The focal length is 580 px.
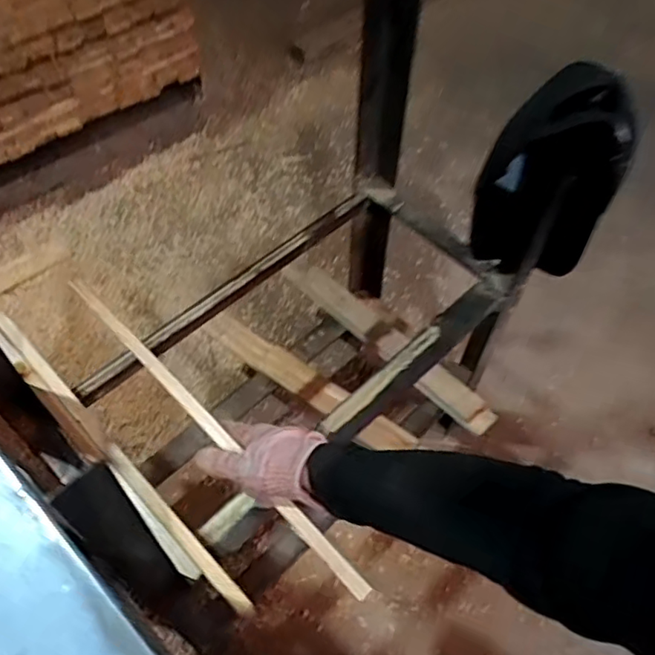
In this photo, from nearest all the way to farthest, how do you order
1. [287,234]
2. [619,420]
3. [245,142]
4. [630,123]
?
1. [630,123]
2. [619,420]
3. [287,234]
4. [245,142]

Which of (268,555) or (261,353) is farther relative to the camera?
(261,353)

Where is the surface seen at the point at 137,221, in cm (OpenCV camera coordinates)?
(-50.1, -27.8, 153.5)

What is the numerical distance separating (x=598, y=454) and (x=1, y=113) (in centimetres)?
151.0

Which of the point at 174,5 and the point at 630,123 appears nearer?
the point at 630,123

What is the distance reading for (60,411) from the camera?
652 millimetres

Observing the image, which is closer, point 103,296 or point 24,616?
point 24,616

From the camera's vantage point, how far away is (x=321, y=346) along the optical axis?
45.80 inches

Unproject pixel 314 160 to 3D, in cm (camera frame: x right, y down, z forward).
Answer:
(-4.0, -51.0, 178.5)

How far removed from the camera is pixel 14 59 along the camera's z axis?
1285 mm

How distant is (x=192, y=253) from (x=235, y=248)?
0.111 m

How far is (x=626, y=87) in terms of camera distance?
23.23 inches

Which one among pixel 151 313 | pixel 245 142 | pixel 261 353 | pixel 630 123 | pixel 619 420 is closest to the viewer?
pixel 630 123

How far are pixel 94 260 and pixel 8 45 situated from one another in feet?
1.617

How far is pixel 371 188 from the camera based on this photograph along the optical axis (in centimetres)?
94.6

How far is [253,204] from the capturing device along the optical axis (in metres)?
1.608

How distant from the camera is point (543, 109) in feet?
1.985

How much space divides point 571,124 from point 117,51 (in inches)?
49.80

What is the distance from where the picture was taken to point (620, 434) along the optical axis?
125.1cm

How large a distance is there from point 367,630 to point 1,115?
133.5cm

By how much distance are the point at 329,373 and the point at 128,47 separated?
3.187ft

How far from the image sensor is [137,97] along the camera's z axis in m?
1.551

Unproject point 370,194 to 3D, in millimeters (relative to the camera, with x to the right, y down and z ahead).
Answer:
(70, -216, 945)
